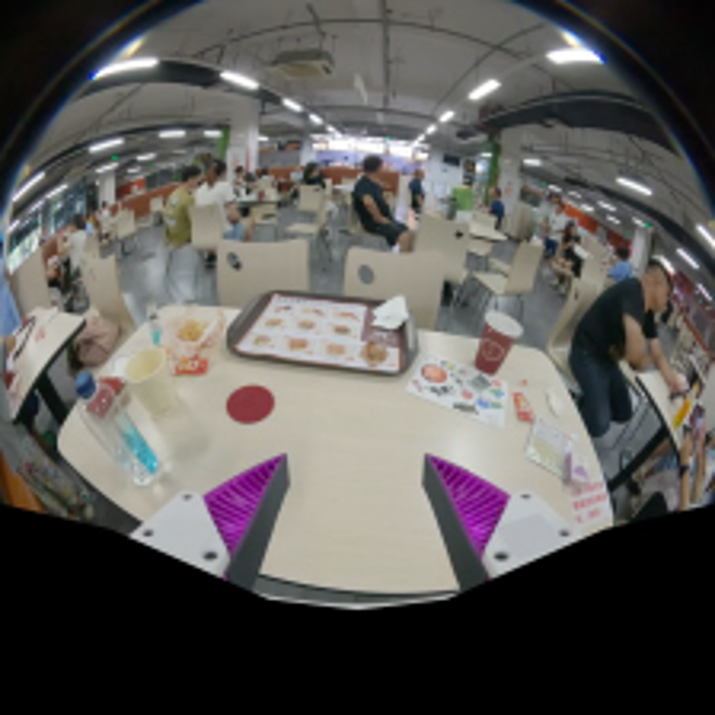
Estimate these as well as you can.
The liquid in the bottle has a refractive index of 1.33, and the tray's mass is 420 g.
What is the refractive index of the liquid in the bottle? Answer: The refractive index of the liquid in the bottle is 1.33.
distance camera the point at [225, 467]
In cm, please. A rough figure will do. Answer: 36 cm
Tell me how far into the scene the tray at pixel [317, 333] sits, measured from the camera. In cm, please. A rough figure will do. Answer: 64 cm
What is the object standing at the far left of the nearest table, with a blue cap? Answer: It is a clear plastic bottle.
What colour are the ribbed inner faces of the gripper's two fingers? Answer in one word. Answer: Purple
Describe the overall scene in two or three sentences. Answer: A gripper reaches over a pale table in a large, busy eating area, with leftover food items and packaging spread across the tabletop. People sit and stand around other tables in the background. Long bright lights run along the ceiling.
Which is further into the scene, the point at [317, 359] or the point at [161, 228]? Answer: the point at [161, 228]
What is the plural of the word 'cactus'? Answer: Cacti or cactuses
